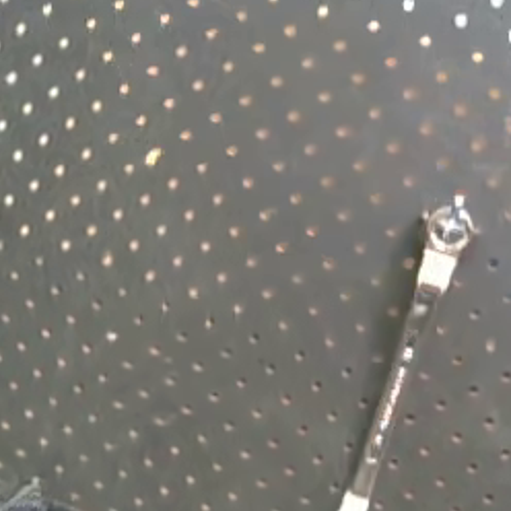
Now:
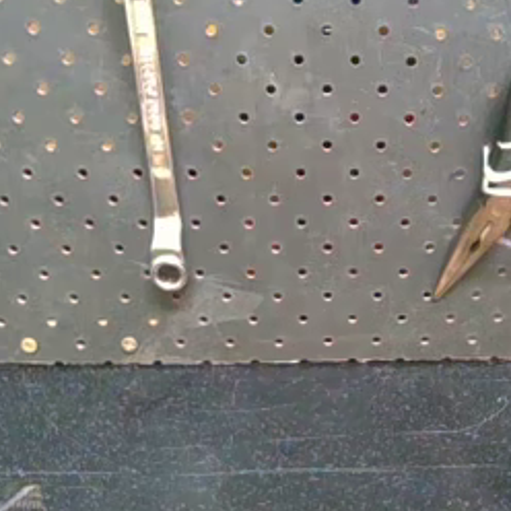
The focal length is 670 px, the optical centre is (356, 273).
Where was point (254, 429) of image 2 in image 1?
out of view
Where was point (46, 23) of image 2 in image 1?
[326, 309]
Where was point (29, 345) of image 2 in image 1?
out of view
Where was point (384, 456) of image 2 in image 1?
out of view
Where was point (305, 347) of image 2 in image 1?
out of view
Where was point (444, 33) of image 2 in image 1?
out of view
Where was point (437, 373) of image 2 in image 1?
out of view
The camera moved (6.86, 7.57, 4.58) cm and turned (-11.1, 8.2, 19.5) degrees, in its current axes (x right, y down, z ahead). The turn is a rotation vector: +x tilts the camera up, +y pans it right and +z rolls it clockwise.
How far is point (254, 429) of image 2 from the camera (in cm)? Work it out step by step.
Same point in image 1: out of view, so can't triangulate
Depth ≈ 31.7 cm
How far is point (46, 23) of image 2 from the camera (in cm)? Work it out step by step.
Same point in image 1: (326, 309)
Lens distortion: small
With the camera's turn undone = (326, 309) rotated by (11.1, -8.2, -19.5) degrees = (222, 205)
Disparity in y = 205 - 23 = 182 px
Pixels from centre = 205 - 273 = -68 px
Depth = (focal length · move down - pixels from centre · move ahead) / disparity = (670 · 7.57 - (-68) · 4.58) / 182 = (5071.9 - (-311.44)) / 182 = 5383.34 / 182 = 29.6 cm
